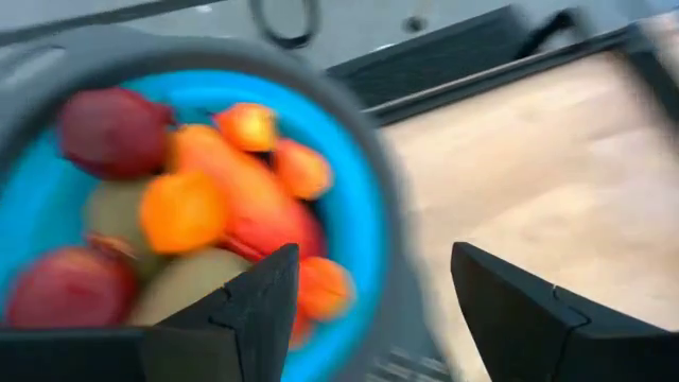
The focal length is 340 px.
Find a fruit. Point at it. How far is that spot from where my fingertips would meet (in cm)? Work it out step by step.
Where the fingertips would meet: at (374, 254), depth ≈ 11.0 cm
Fruit: at (202, 212), depth ≈ 15.9 cm
Ahead = object depth - fingertip depth = 15.9 - 11.0 = 4.9 cm
Right of the fingertips ≈ -7.5 cm
Down from the fingertips ≈ -1.1 cm
Distance = √(ahead² + right² + down²) = √(4.9² + (-7.5)² + (-1.1)²) = 9.0 cm
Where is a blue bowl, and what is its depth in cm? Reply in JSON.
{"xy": [366, 228], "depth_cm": 19.0}
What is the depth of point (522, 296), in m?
0.070
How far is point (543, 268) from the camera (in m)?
0.411
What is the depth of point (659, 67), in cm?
52.9
